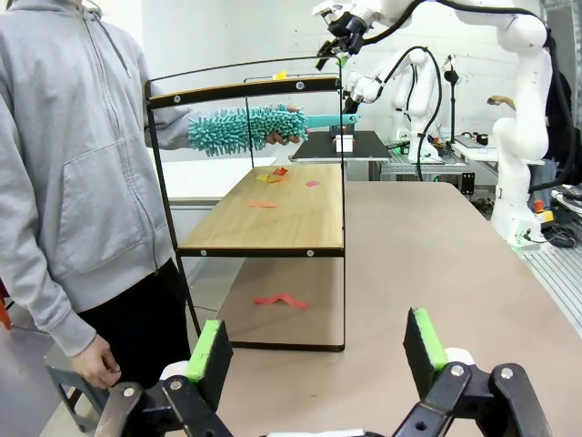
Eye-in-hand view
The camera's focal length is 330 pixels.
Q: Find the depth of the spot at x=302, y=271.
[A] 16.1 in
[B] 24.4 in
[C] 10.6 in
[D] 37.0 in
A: [B] 24.4 in
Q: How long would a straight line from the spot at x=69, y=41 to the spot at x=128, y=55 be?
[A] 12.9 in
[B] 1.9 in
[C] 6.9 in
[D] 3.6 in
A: [C] 6.9 in
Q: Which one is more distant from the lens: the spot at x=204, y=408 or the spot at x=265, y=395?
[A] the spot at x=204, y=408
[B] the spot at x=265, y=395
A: [B] the spot at x=265, y=395
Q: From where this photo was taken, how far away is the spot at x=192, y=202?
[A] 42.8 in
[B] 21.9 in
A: [A] 42.8 in
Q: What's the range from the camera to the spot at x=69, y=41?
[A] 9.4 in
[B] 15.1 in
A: [B] 15.1 in
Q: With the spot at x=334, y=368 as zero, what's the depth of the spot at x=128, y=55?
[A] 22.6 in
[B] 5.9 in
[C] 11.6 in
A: [B] 5.9 in
